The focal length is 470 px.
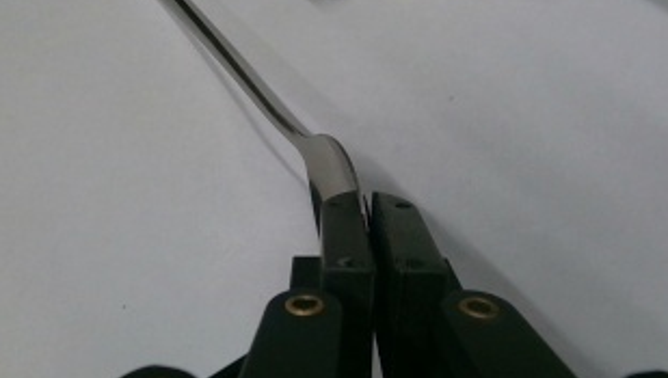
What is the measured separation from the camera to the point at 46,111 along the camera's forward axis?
6.37 inches

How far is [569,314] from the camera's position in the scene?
0.110 meters

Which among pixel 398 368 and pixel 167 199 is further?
pixel 167 199

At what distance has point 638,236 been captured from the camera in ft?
0.377

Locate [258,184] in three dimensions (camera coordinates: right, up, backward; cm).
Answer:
(-2.2, 0.1, -13.7)

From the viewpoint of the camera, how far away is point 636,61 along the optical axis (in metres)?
0.136

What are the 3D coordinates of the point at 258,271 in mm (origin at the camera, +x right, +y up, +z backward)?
(-21, -22, -126)

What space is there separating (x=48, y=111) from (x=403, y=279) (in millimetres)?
148

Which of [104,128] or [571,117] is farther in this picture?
[104,128]

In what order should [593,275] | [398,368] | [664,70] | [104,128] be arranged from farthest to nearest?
[104,128], [664,70], [593,275], [398,368]

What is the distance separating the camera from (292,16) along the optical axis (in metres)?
0.162

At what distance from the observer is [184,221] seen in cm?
13.6

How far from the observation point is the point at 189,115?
5.95 inches

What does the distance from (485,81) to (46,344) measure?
14.6cm

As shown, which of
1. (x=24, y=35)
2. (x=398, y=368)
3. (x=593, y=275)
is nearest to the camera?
(x=398, y=368)

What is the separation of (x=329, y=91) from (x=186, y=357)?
0.087 meters

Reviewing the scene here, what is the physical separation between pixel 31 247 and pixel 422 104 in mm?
126

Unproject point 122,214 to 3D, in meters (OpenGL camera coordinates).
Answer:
(-0.064, -0.008, -0.140)

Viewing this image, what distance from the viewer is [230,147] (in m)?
0.144

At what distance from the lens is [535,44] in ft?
0.471

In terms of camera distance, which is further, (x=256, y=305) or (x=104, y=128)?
(x=104, y=128)

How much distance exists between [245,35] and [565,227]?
0.116m

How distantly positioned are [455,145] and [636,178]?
1.79 inches
